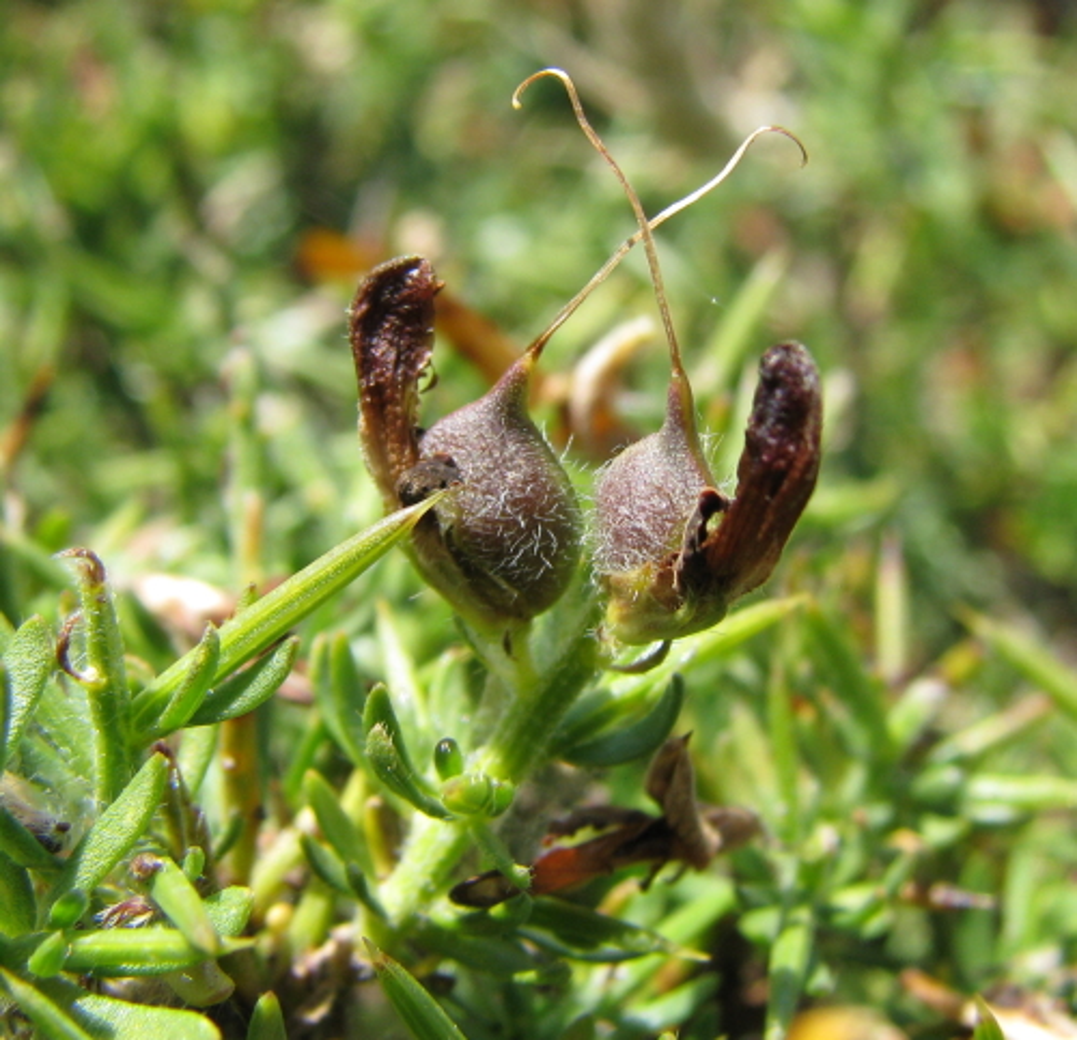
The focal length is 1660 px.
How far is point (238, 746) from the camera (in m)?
0.055
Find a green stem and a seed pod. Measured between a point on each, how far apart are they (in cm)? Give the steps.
Green stem: pixel (496, 761), depth ≈ 5.2 cm
Seed pod: pixel (466, 455), depth ≈ 4.9 cm
Difference across the image ≈ 0.9 cm
Depth difference = 5.2 − 4.9 = 0.3 cm
Distance = √(difference across the image² + depth difference²) = √(0.9² + 0.3²) = 0.9 cm
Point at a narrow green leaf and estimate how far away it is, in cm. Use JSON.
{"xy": [298, 597], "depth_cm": 4.7}
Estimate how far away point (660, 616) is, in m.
0.047
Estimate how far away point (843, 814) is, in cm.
6.5
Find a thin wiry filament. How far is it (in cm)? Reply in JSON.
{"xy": [638, 214], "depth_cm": 4.9}
